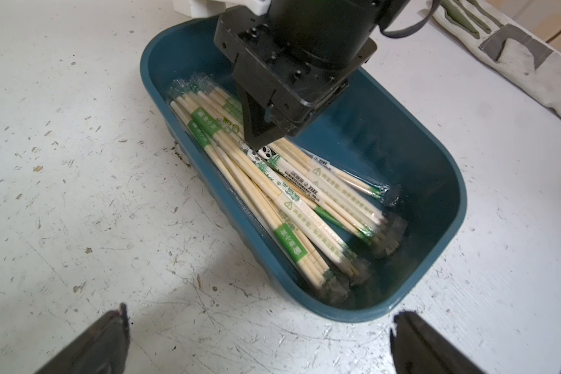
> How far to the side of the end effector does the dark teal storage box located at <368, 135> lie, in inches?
right by 4.0in
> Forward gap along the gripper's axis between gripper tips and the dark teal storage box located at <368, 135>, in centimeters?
about 18.8cm
